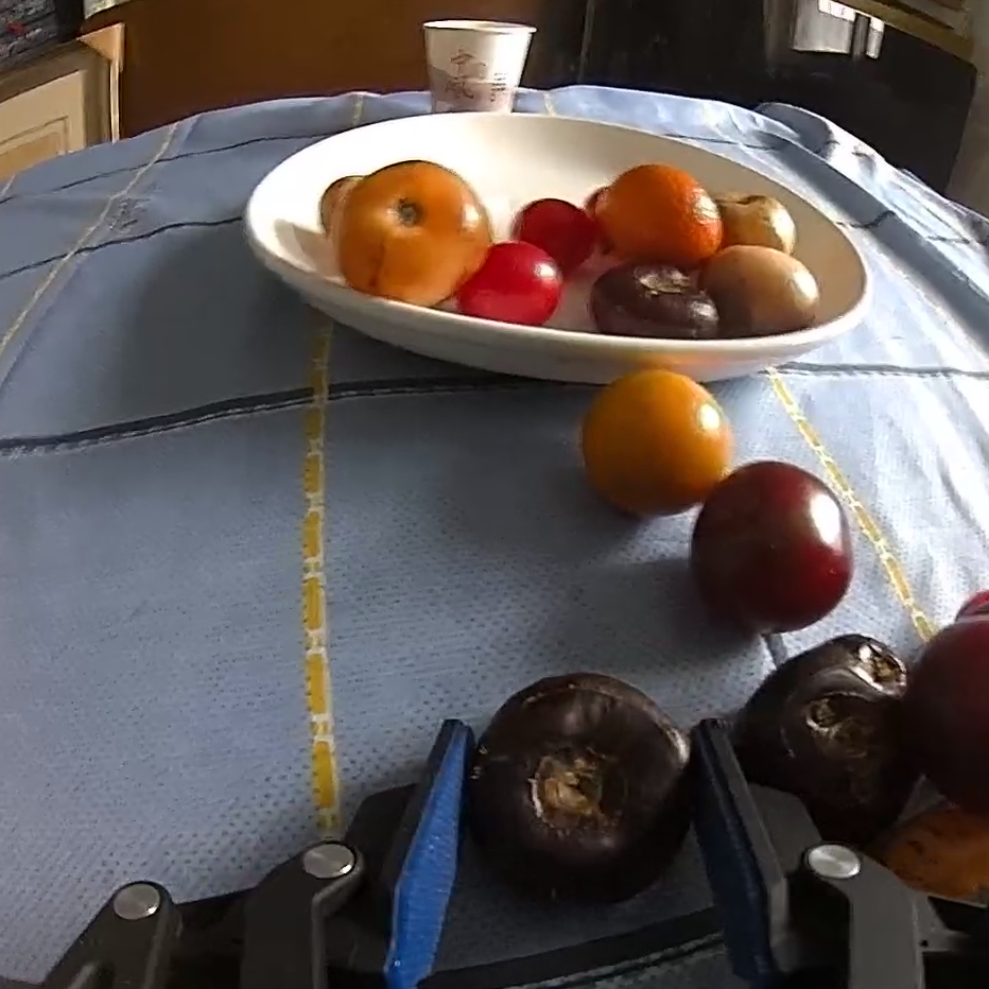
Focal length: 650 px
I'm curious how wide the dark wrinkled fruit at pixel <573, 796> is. 0.038 m.
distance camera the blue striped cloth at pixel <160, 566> 0.143 m.
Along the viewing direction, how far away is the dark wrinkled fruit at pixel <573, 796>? 0.107 m.
